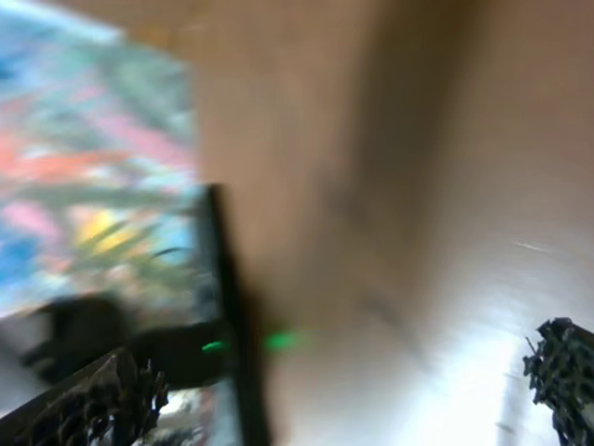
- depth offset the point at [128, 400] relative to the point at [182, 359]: -26.8 cm.
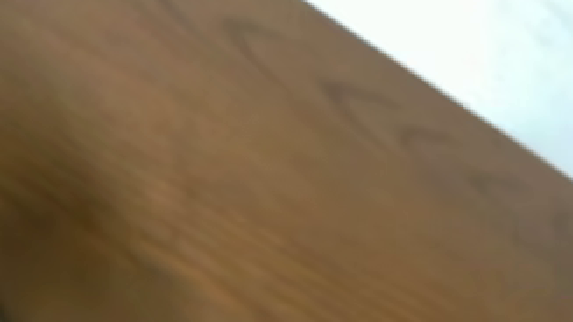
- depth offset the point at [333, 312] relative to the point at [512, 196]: -23.3 cm.
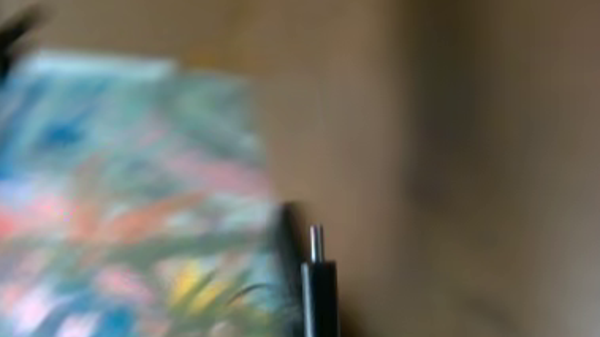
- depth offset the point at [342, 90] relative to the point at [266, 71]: -22.6 cm.
